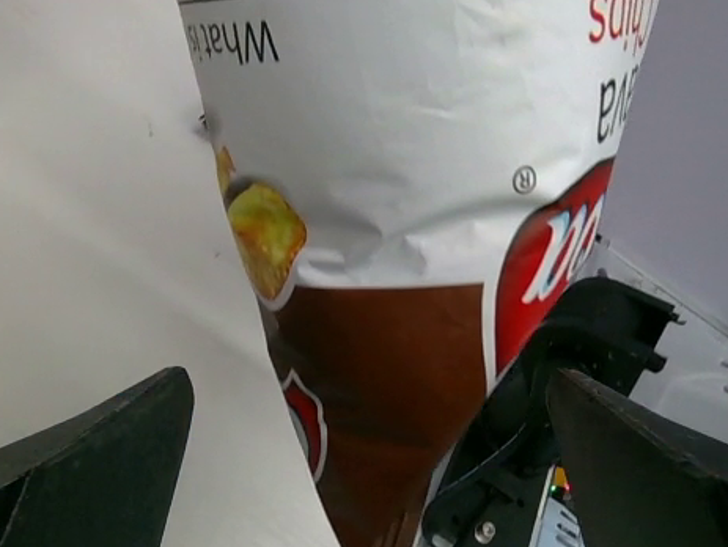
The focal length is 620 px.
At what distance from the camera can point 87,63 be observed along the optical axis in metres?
0.52

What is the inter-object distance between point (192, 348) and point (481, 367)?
0.30 m

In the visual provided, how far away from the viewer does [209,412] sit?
1.231 ft

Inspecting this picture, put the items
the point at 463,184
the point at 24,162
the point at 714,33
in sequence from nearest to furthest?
the point at 463,184 → the point at 24,162 → the point at 714,33

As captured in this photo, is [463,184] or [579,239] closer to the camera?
[463,184]

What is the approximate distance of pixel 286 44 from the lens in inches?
4.52

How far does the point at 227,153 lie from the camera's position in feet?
0.43

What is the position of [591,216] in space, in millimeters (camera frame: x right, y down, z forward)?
(54, -13, 144)

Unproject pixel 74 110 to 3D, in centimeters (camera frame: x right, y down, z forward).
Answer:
(-22.0, -12.4, 48.0)

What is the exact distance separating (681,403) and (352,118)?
0.28 m

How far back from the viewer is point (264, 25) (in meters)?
0.12

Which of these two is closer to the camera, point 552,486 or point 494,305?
point 494,305

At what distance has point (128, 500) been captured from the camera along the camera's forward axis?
0.11 meters

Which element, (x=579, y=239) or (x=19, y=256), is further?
(x=19, y=256)

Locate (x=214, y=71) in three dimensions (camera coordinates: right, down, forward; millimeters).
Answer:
(-30, -40, 126)

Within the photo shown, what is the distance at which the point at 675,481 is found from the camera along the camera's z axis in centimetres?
8.8

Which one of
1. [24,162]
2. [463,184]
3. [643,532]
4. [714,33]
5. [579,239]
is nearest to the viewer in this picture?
[643,532]

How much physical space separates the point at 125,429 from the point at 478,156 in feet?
0.27

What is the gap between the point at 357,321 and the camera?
12.6 centimetres

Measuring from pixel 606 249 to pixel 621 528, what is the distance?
1.982 ft

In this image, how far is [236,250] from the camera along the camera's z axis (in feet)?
1.51

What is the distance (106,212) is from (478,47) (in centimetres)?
37.8

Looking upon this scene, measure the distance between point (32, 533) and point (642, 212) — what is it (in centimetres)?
65.9
